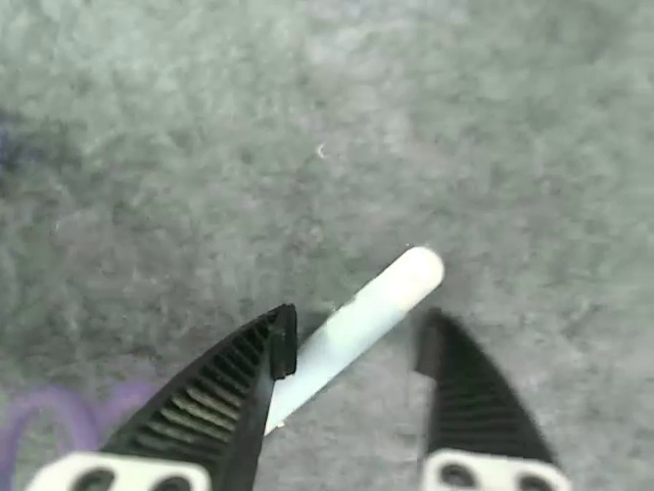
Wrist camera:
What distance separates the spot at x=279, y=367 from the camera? Its depth is about 11.3 cm.
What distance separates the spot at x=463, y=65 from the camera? Its depth is about 10.5 cm.
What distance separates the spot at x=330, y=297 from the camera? Its depth is about 12.1 cm.
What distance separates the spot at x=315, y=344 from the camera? Its depth is about 12.3 cm.
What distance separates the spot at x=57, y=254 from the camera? Its depth is about 12.6 cm.
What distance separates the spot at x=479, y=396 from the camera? Its depth is about 9.4 cm.
